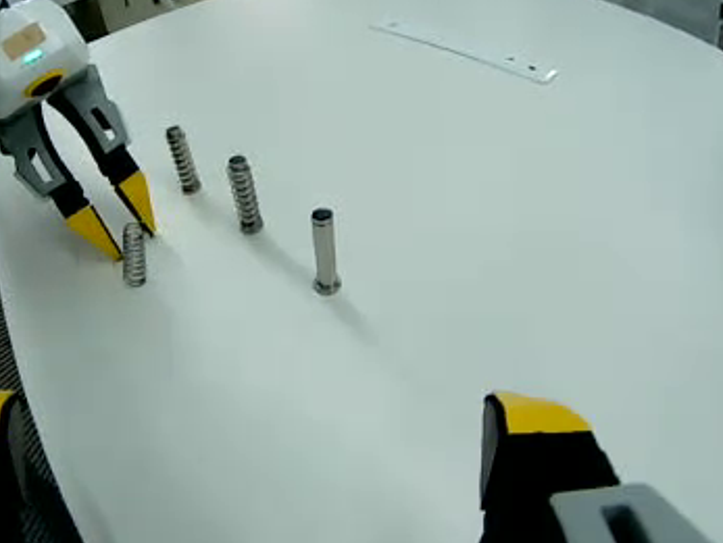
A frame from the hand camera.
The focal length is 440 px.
- Determine whether the loose spring near 136,254 is positioned farther from the camera than the spot at 226,13. Yes or no?
- No
- Pick the farther one: the spot at 390,483 or the spot at 394,323.
- The spot at 394,323
- Please estimate how far the loose spring near 136,254 lies from the spot at 390,483.
- Approximately 23 centimeters
- What's the distance from my viewpoint to the spot at 71,111?
- Approximately 24 centimeters
